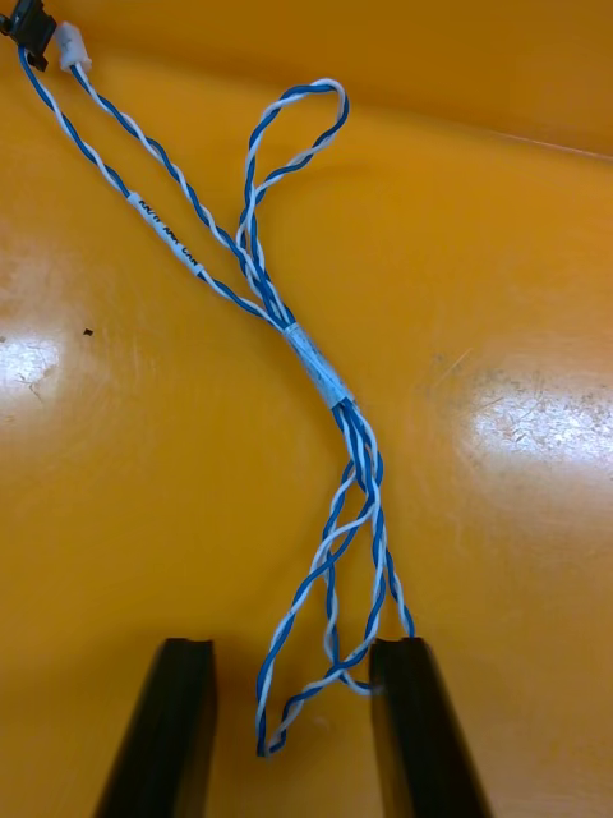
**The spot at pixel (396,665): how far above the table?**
Roughly 2.2 cm

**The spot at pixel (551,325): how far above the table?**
Roughly 0.0 cm

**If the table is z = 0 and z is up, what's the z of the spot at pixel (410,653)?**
Roughly 2.0 cm

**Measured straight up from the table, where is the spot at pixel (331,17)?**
Roughly 1.5 cm

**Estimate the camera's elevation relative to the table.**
Roughly 11.5 cm

